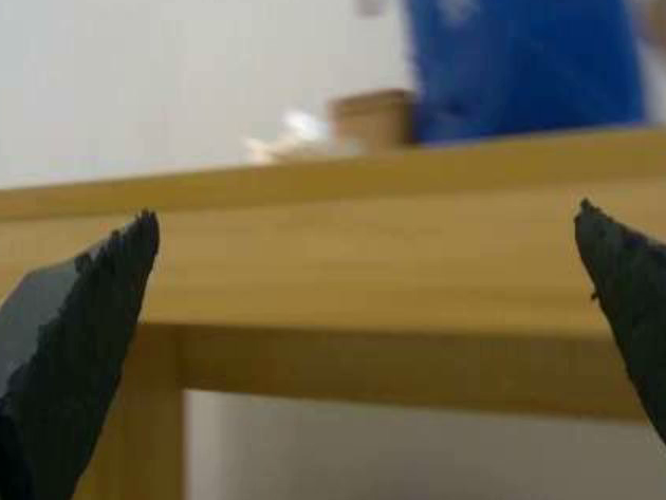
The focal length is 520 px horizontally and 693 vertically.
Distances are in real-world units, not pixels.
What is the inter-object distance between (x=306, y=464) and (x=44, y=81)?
34.56 inches

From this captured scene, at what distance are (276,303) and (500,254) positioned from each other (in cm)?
17.8

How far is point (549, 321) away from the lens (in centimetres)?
35.3

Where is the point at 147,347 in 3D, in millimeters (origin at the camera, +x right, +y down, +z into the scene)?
(-295, 116, 818)

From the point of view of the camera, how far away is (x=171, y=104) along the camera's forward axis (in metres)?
1.048

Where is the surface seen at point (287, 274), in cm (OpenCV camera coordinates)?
(-3.8, 1.5, 42.2)

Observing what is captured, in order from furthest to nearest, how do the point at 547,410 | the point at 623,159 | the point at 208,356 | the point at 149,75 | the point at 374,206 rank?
the point at 149,75, the point at 208,356, the point at 547,410, the point at 374,206, the point at 623,159

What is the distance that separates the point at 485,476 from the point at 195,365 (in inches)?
20.09

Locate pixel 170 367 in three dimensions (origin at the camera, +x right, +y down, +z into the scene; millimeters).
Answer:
(-276, 149, 875)

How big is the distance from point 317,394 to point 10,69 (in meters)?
0.975

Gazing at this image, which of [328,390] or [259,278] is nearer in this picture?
[259,278]

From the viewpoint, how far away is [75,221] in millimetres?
504

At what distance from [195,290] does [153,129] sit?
2.281 ft

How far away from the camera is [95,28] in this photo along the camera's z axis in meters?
1.120

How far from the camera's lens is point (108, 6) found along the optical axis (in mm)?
1108

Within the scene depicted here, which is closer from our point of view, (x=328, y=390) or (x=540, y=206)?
(x=540, y=206)

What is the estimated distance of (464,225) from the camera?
1.221 ft

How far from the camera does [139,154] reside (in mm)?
1076

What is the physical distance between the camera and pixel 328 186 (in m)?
0.411

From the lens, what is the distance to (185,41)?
1039mm

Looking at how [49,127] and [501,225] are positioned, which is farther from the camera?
[49,127]

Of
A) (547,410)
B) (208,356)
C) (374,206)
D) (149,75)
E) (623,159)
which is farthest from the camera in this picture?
(149,75)

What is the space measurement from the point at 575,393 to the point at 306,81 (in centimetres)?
58.8
